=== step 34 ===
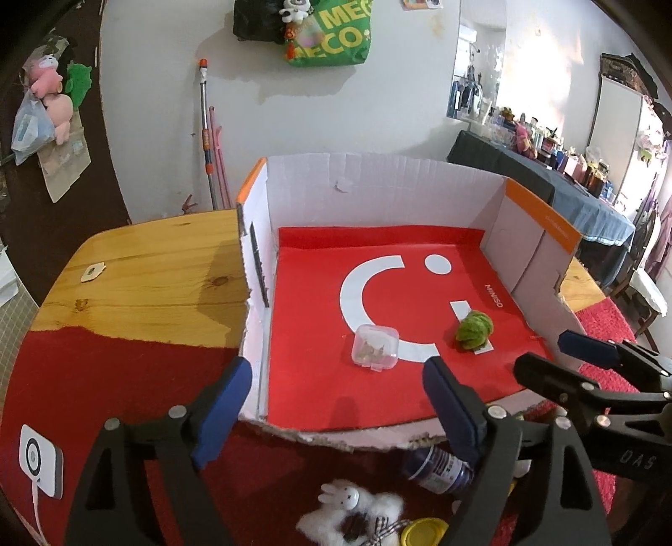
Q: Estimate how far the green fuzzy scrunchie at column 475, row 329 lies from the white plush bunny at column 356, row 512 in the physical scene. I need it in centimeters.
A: 16.1 centimeters.
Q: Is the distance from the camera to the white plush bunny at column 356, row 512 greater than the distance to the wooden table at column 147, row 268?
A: Nope.
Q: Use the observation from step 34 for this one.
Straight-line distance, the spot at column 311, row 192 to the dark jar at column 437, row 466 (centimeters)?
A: 25.1 centimeters.
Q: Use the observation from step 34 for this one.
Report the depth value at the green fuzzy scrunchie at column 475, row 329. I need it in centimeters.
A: 18.7 centimeters.
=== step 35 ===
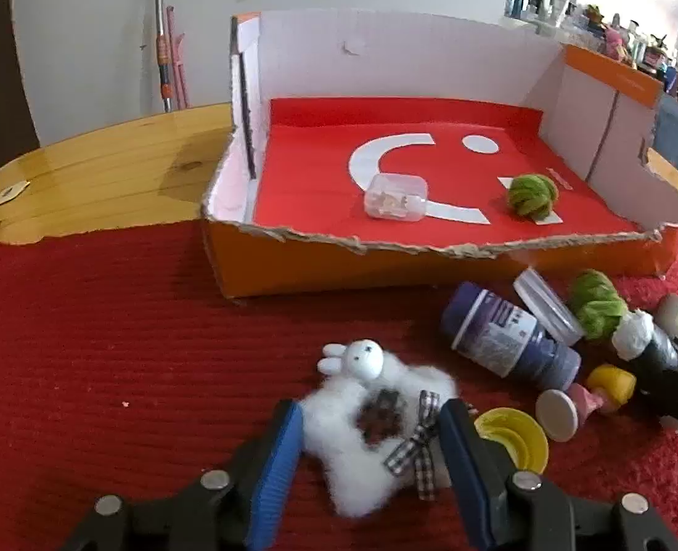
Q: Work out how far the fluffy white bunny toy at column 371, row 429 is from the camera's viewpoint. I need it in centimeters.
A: 11.7 centimeters.
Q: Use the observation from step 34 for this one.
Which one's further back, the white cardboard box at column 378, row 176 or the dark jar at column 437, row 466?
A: The white cardboard box.
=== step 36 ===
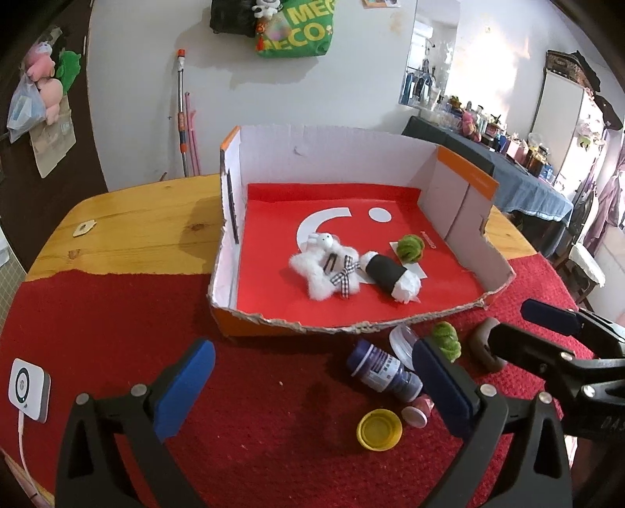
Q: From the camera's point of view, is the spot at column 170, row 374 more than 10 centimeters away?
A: Nope.
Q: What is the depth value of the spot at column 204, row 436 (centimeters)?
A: 12.1 centimeters.
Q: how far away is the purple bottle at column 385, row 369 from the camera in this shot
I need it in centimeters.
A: 14.5 centimeters.
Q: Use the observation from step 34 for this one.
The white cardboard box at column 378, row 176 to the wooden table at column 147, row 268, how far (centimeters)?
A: 29.9 centimeters.
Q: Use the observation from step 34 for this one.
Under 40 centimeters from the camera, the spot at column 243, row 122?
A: Nope.
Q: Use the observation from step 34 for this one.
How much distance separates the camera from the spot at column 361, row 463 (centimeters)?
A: 13.8 centimeters.
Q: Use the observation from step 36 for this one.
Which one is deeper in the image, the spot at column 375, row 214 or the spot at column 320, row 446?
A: The spot at column 375, row 214.
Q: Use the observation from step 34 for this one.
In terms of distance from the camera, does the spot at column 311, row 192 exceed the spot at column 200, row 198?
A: Nope.
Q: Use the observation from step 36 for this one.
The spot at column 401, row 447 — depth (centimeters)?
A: 12.6 centimeters.
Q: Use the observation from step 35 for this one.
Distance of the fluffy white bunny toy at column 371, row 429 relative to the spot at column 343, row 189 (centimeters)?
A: 15.5 centimeters.
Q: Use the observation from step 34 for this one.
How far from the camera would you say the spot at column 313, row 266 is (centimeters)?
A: 26.4 centimeters.
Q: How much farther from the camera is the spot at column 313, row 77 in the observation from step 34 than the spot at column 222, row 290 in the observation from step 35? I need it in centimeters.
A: 64.1 centimeters.
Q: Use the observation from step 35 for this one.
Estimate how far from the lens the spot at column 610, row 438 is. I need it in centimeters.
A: 11.4 centimeters.
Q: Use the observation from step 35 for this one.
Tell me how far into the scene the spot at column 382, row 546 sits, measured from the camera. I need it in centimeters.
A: 9.5 centimeters.
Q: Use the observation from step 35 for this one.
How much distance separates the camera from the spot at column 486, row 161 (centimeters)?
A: 27.6 centimeters.
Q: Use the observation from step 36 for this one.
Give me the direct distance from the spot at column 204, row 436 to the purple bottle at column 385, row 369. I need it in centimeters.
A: 13.1 centimeters.
